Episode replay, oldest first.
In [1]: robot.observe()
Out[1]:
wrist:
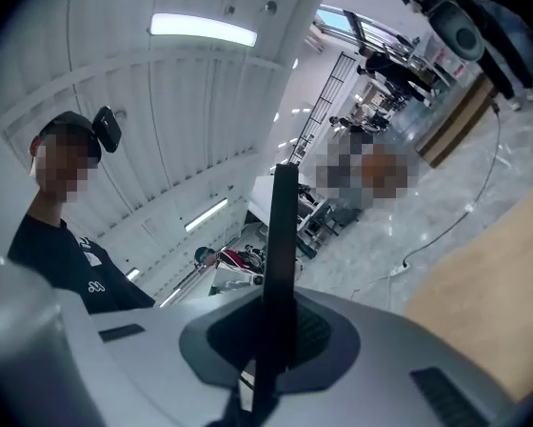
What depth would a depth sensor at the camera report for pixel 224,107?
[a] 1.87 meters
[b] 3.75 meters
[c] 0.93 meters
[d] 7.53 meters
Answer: a
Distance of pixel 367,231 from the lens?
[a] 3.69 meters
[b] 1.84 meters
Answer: b
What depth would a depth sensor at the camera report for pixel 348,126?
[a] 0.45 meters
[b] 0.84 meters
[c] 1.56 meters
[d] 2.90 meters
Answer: d
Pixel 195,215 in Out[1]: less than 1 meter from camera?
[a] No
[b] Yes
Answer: a
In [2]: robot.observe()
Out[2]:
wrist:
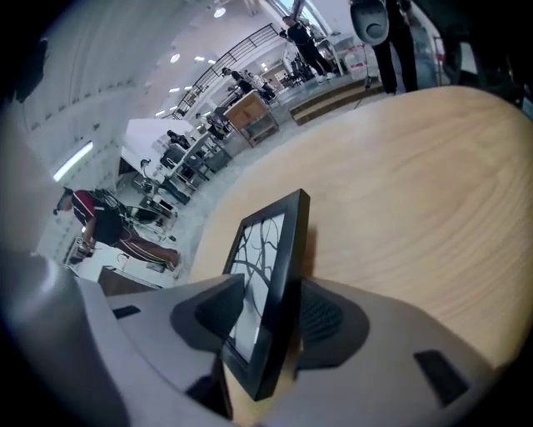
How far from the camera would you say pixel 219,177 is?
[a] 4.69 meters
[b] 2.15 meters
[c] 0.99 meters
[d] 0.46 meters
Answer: b
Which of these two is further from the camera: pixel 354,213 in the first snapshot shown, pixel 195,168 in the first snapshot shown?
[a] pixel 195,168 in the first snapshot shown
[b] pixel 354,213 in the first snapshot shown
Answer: b
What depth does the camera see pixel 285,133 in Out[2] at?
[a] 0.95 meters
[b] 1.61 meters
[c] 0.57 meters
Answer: b
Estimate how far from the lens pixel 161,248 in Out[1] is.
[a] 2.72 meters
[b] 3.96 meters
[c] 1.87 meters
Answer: a
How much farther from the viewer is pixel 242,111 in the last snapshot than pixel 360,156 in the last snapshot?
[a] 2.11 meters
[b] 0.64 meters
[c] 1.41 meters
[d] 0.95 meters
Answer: c
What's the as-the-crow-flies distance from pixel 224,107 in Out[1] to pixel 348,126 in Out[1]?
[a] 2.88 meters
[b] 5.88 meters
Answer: a
